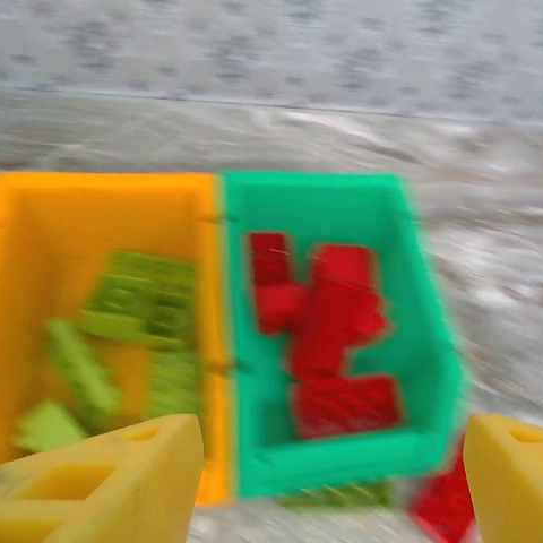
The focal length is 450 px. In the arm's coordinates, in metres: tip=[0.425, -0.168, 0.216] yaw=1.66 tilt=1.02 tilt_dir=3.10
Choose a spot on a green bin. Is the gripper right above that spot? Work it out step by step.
Green bin: pixel (333, 464)
Spot straight below the gripper: (265, 508)
Offset right in the picture ≈ 0.032 m
Offset up in the picture ≈ 0.019 m
Picture right, in the arm's axes = (cos(yaw), sin(yaw)) = (cos(1.66), sin(1.66)) = (-0.089, 0.996)
Picture up, in the arm's axes = (-sin(yaw), cos(yaw)) = (-0.996, -0.089)
Move = offset right × picture right + offset up × picture up = 0.032 × (-0.089, 0.996) + 0.019 × (-0.996, -0.089) = (-0.022, 0.030) m
Goal = tip + move = (0.425, -0.168) + (-0.022, 0.030) = (0.403, -0.138) m
Distance to move = √((-0.022)² + 0.030²) = 0.037 m
Lined up (within 0.02 m)? 0.037 ≥ 0.02, so no
